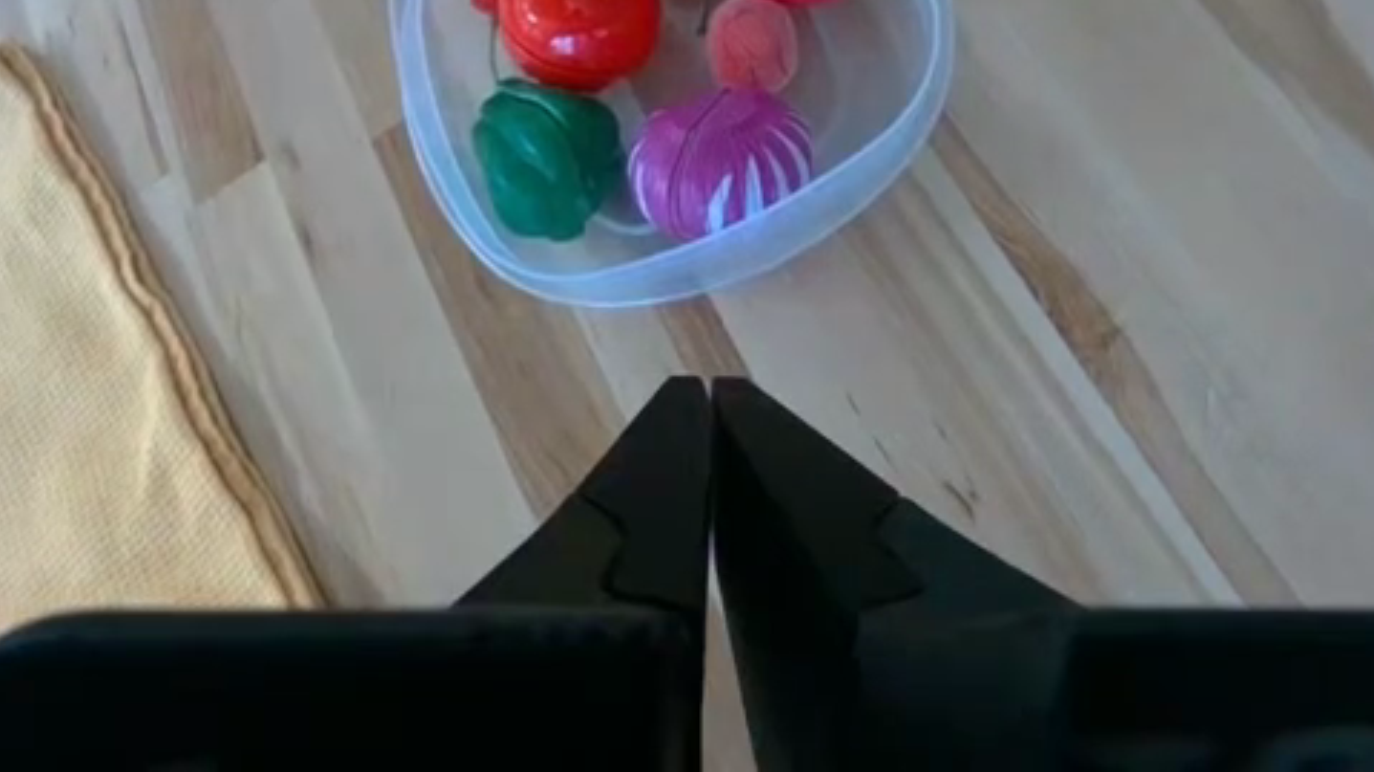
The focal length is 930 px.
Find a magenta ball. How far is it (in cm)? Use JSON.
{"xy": [724, 144], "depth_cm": 26.9}
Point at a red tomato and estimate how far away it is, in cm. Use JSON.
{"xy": [577, 1], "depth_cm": 28.4}
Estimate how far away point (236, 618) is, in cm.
3.4
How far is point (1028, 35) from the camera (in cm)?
27.6
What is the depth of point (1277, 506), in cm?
23.5
